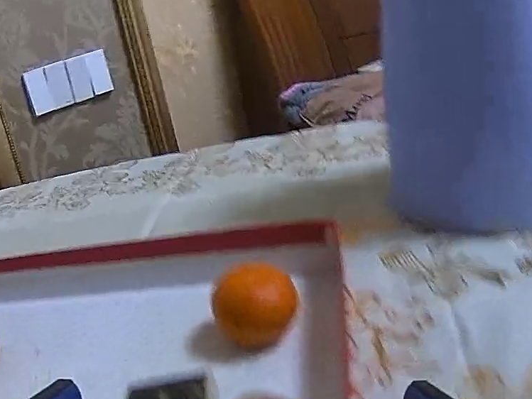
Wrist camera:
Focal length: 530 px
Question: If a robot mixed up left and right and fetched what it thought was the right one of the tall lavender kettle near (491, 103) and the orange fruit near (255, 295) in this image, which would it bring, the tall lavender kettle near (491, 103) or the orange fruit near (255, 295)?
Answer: The orange fruit

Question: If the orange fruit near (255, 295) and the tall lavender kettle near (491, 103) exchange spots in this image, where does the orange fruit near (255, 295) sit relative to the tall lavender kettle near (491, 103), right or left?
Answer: Right

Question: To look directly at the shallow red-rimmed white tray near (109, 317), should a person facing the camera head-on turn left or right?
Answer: Right

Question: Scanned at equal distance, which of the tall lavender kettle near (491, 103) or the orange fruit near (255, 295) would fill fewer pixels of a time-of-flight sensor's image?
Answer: The orange fruit

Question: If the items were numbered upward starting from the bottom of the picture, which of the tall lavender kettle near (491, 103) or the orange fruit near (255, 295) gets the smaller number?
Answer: The orange fruit

